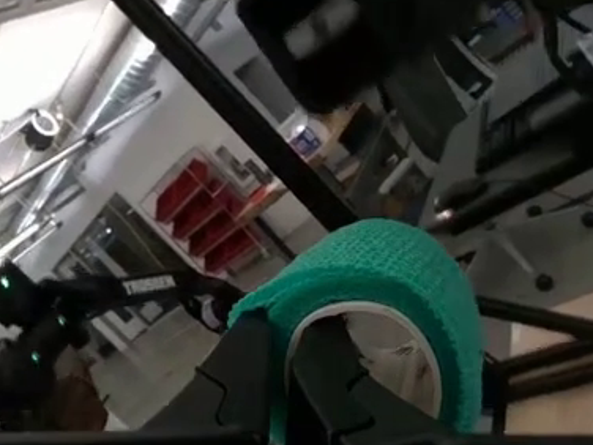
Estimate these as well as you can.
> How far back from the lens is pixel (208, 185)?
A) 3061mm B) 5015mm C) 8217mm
B)
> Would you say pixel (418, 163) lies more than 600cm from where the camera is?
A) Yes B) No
B)
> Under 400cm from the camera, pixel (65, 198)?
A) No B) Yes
A)
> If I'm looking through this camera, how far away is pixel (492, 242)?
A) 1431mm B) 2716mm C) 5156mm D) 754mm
B)
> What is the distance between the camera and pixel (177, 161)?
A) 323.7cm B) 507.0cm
B)
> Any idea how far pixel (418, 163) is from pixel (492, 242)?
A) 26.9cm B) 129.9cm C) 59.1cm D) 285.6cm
C)
